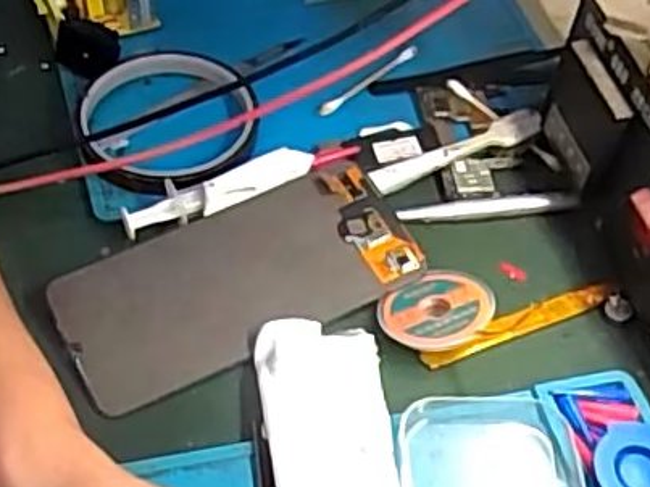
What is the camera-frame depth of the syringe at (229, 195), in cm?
41.8
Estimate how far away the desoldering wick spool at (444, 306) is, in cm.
38.3
